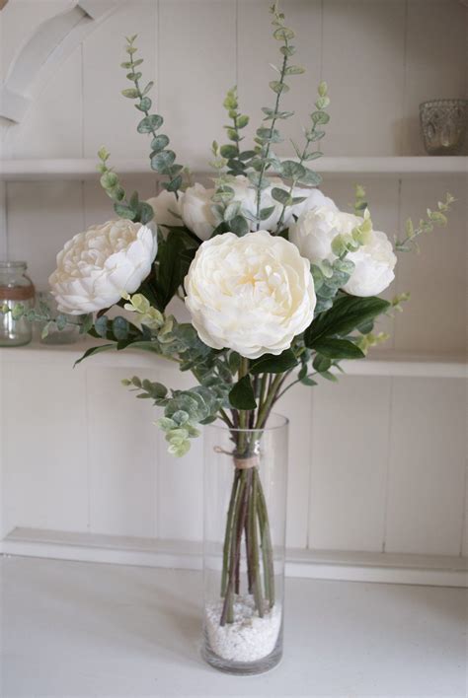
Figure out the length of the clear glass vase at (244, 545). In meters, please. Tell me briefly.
Maybe 0.31 m.
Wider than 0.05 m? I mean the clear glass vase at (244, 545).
Yes
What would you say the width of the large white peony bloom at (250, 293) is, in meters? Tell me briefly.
Maybe 0.14 m.
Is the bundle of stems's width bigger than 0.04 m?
Yes
